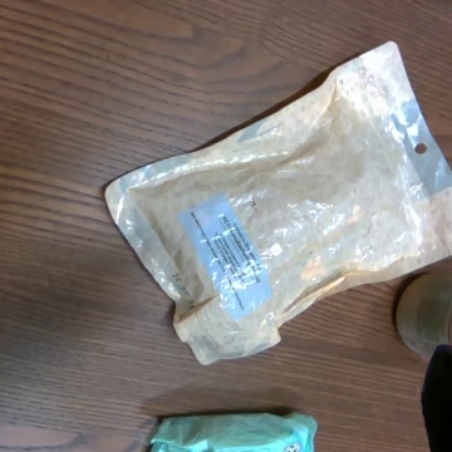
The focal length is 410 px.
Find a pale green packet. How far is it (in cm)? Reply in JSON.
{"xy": [264, 432], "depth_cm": 27.6}
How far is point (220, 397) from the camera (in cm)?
29.4
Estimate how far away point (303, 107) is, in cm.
27.9
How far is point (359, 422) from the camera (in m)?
0.322
